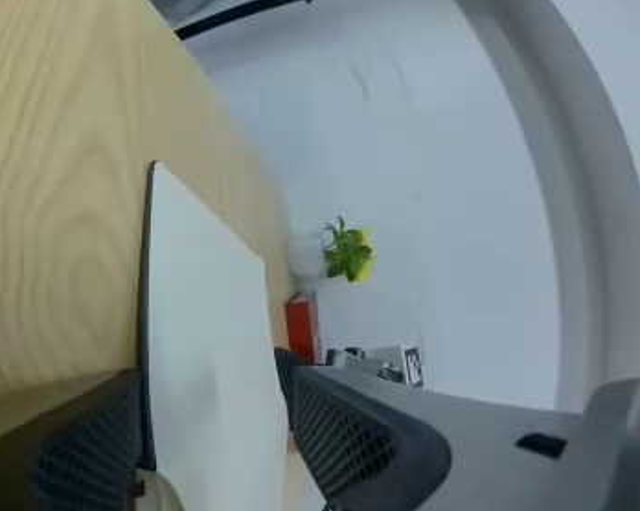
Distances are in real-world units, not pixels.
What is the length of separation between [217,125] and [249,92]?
1.657 feet

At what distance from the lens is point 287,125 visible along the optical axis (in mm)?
629

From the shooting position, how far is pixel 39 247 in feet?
0.174

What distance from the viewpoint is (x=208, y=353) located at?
5.88 inches

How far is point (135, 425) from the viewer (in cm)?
7.4

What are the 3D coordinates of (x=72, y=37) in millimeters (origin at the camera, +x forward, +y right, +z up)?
(62, -92, 90)

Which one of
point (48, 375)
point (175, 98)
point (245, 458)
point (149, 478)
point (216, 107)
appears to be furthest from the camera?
point (216, 107)

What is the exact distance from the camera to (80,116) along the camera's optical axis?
2.76 inches

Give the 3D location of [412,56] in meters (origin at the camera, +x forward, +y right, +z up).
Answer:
(0.631, 0.266, 0.491)

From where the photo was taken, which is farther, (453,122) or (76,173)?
(453,122)

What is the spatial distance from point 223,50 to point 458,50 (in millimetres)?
645

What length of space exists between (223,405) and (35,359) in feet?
0.423

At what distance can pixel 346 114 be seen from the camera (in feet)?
2.055

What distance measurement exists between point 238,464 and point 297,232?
1.610 feet

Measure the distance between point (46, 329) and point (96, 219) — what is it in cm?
4.5

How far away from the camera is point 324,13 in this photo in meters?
0.644

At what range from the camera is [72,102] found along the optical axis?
66 millimetres

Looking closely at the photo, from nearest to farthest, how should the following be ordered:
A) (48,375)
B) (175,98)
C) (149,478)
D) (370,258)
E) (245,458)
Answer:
(48,375), (149,478), (175,98), (245,458), (370,258)

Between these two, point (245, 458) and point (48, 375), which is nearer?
point (48, 375)

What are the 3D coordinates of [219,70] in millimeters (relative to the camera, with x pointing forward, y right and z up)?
(643, -250, 522)

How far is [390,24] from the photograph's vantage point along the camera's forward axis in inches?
25.08

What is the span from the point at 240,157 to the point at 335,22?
25.30 inches

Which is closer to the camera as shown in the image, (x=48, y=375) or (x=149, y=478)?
(x=48, y=375)
